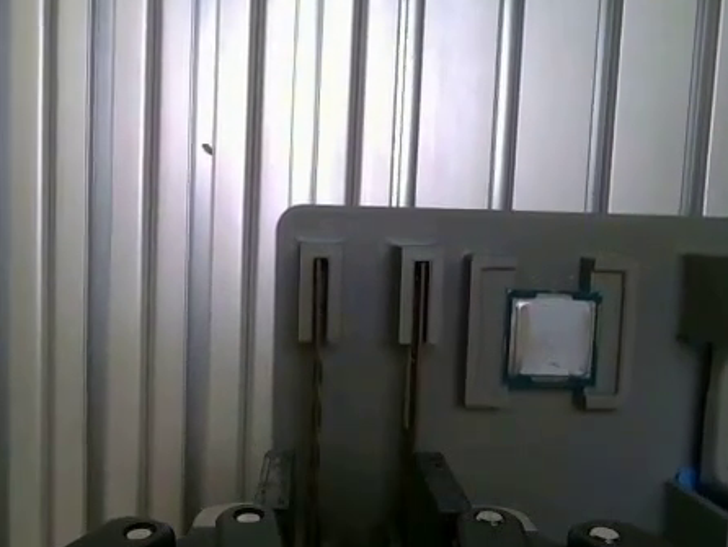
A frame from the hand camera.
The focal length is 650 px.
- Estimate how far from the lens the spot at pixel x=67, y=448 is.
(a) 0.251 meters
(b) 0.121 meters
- a
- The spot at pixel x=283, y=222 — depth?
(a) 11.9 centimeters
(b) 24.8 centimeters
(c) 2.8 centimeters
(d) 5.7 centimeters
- b
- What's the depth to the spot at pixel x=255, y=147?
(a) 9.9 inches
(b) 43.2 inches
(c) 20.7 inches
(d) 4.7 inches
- a
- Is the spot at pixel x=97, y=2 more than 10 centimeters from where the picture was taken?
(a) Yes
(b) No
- a
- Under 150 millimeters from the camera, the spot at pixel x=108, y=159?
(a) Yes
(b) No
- b
